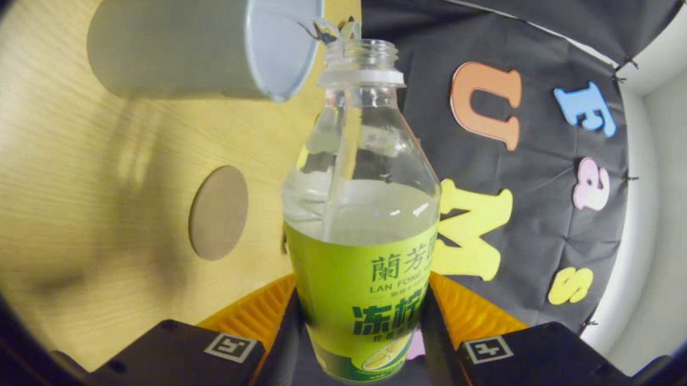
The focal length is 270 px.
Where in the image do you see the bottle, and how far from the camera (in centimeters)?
[363,211], 8.6 centimeters

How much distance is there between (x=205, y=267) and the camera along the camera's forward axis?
0.277m

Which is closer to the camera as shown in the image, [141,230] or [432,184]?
[432,184]

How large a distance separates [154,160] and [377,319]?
0.649 feet

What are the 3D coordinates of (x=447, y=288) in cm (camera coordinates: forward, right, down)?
(11.7, 4.8, 5.4)

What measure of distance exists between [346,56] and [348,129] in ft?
0.106

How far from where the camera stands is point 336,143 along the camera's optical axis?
0.296ft

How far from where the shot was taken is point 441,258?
75.8 centimetres

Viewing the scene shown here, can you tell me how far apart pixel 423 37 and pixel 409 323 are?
2.991 feet

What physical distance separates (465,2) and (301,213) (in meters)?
1.112

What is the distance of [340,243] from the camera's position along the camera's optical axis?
0.087 m

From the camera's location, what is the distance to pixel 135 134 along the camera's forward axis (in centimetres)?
14.5

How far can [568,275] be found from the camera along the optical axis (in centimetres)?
74.0

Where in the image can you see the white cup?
(207, 30)

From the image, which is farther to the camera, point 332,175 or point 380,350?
point 380,350

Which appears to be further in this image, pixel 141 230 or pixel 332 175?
pixel 141 230

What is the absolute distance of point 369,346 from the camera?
0.107 meters

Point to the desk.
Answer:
(72, 194)

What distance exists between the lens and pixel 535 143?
0.748 metres

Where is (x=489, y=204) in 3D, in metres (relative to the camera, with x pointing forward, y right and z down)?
(0.755, 0.449, 0.052)
